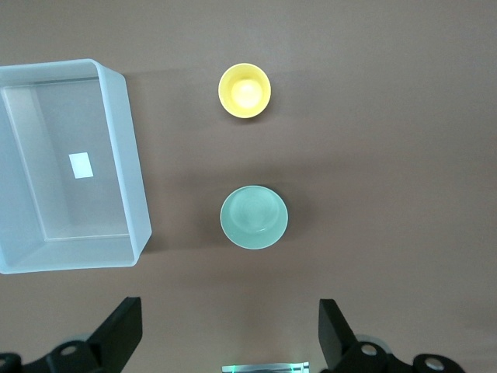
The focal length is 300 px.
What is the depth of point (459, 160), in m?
0.541
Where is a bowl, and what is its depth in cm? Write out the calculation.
Pixel: (254, 213)
Edge pixels: (220, 217), (287, 217)
Span in pixels = 287 - 220 = 67 px
Actual span ≈ 12.2 cm
Distance from the camera = focal length · actual span / span in pixels = 300 · 12.2 / 67 = 54.6 cm
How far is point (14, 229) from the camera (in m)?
0.526
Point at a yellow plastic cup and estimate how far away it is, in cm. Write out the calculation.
Pixel: (244, 91)
Edge pixels: (244, 63), (244, 117)
Span in pixels = 117 - 63 = 54 px
Actual span ≈ 8.6 cm
Distance from the camera = focal length · actual span / span in pixels = 300 · 8.6 / 54 = 47.8 cm
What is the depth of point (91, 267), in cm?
50.8
